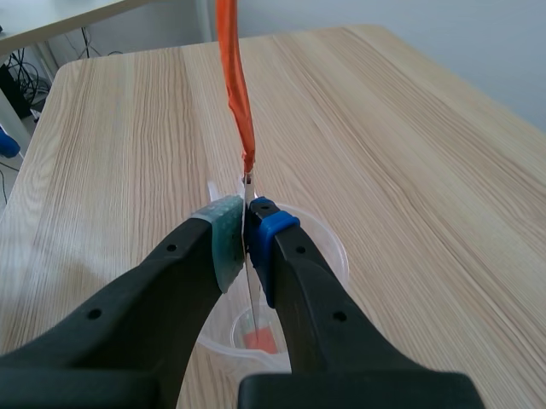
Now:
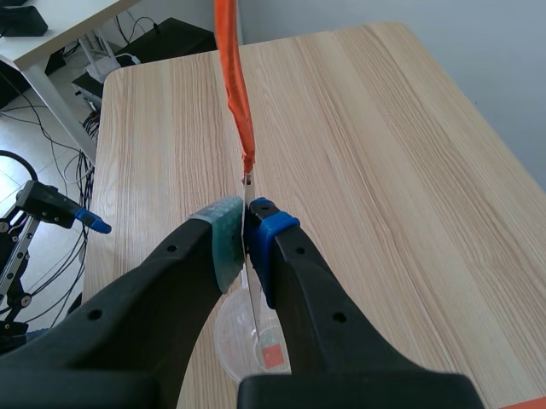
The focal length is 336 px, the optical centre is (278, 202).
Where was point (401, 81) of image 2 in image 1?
[385, 64]
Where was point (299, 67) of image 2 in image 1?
[276, 57]
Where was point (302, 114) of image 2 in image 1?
[283, 91]
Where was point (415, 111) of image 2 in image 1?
[406, 86]
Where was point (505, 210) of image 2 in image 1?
[530, 165]
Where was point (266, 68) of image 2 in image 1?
[241, 58]
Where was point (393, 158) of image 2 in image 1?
[390, 123]
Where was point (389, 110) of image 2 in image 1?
[377, 86]
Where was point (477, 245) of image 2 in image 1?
[509, 199]
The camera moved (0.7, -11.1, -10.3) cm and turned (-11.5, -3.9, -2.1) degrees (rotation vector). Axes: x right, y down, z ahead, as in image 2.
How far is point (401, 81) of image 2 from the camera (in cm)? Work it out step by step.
Same point in image 1: (385, 64)
Lens distortion: small
Without the rotation = (385, 64) rotated by (11.5, 3.9, 2.1) degrees = (432, -23)
Disparity in y = -23 - 81 = -104 px
Pixels from centre = -23 - 202 = -225 px
Depth = (focal length * move down - pixels from centre * move ahead) / disparity = (336 * (-11.1) - (-225) * (-10.3)) / (-104) = (-3729.6 - 2317.5) / (-104) = -6047.1 / (-104) = 58.1 cm
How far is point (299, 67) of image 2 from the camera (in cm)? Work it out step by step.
Same point in image 1: (276, 57)
Lens distortion: small
Without the rotation = (276, 57) rotated by (11.5, 3.9, 2.1) degrees = (307, -32)
Disparity in y = -32 - 67 = -99 px
Pixels from centre = -32 - 202 = -234 px
Depth = (focal length * move down - pixels from centre * move ahead) / disparity = (336 * (-11.1) - (-234) * (-10.3)) / (-99) = (-3729.6 - 2410.2) / (-99) = -6139.8 / (-99) = 62.0 cm
